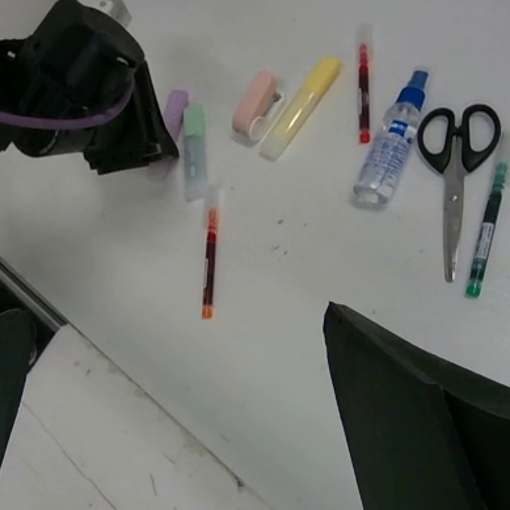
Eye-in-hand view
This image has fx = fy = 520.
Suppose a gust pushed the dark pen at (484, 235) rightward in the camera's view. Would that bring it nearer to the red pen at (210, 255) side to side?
no
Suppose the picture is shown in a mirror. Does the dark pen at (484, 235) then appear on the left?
yes
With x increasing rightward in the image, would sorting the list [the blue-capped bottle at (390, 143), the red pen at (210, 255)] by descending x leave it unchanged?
yes
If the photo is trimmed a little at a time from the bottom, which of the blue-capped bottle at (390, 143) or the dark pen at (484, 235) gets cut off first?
the dark pen
